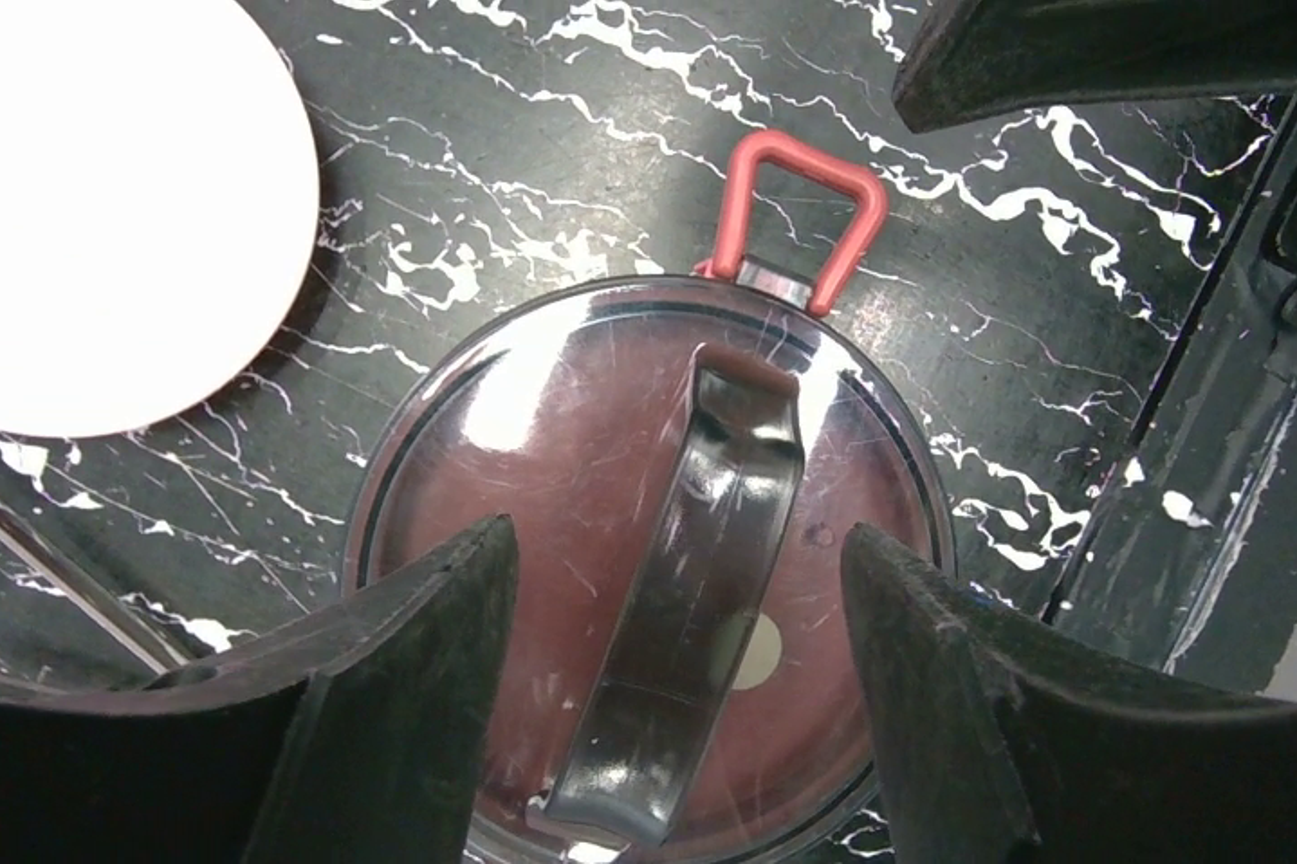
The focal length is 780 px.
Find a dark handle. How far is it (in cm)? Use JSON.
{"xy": [704, 594], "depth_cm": 14.1}
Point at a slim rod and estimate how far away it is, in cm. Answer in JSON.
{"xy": [73, 585], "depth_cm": 32.7}
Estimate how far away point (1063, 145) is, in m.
0.369
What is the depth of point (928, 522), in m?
0.190
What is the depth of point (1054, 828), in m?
0.063
